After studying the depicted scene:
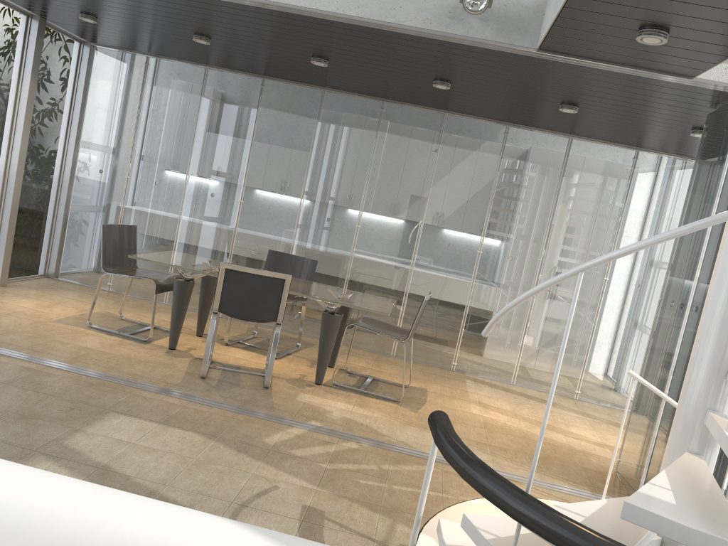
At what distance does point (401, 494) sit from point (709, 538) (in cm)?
193

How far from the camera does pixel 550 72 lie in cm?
431

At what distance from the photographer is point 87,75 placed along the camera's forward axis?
7091 millimetres

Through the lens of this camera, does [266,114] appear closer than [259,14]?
No

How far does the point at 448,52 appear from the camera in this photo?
4.36 metres

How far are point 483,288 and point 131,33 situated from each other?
4.32 m

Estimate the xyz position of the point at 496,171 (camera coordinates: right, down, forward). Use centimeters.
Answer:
(139, -106, 662)

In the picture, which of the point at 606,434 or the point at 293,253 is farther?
the point at 293,253

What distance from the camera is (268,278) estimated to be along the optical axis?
4.77 meters

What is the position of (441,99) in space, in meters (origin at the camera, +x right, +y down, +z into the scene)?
(0.74, -1.66, 6.04)

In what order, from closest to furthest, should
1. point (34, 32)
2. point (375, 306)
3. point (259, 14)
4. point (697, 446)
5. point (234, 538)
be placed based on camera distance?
point (234, 538) < point (697, 446) < point (259, 14) < point (375, 306) < point (34, 32)

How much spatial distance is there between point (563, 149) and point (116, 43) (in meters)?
4.85

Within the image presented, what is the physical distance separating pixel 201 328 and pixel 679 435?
14.5 ft

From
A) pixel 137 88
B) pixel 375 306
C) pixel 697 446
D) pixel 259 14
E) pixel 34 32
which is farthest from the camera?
pixel 137 88

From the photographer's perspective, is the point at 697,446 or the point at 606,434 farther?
the point at 606,434

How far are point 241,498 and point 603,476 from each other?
9.01 ft

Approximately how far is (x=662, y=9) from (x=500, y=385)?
175 inches

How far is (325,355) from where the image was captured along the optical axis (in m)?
5.26

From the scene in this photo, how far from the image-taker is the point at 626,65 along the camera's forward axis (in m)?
3.81

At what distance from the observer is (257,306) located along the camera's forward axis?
482cm

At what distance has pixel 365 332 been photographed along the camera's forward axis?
6.94m

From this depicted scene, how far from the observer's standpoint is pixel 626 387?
21.9 ft

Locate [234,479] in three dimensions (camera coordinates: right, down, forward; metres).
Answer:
(-0.68, 1.09, 3.32)
